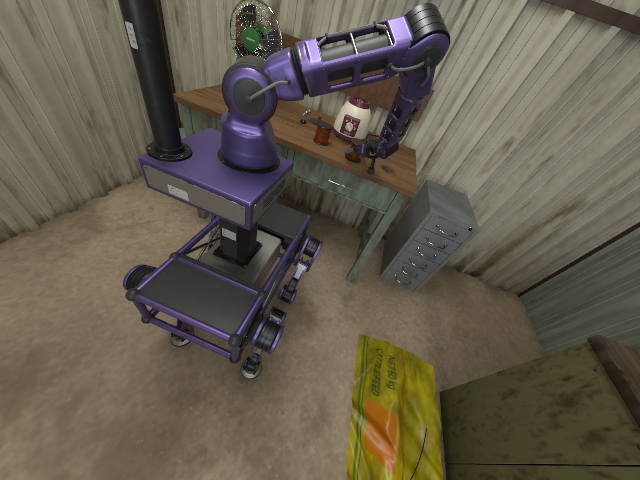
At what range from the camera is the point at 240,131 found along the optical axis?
48.8 centimetres

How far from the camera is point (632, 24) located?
2.907ft

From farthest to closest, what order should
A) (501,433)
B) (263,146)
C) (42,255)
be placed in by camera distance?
(42,255), (501,433), (263,146)

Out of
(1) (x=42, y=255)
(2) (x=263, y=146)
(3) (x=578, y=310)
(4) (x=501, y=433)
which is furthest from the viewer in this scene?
(3) (x=578, y=310)

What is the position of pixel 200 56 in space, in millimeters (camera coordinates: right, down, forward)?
(-775, -1189, 1456)

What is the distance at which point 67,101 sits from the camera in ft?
3.75

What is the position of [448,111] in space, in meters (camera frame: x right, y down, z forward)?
(0.709, -0.709, 1.240)

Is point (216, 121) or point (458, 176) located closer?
point (216, 121)

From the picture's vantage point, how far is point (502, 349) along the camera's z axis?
146.2cm

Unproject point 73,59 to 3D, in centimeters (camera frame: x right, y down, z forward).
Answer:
(-120.9, -88.6, 110.2)

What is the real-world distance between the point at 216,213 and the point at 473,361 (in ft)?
5.35

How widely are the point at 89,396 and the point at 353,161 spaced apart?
4.566 ft

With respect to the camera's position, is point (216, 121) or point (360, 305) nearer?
point (216, 121)

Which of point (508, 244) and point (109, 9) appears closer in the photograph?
point (109, 9)

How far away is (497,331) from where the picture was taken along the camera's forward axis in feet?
5.10

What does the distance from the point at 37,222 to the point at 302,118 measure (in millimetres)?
1545

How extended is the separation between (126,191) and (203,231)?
123.9cm

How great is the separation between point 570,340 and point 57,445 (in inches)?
99.89

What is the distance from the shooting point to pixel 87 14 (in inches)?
42.75

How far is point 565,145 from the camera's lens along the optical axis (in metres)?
1.19

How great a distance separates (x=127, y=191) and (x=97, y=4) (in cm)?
97.0

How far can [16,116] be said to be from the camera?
3.238ft

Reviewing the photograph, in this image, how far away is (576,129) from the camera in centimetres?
112.5
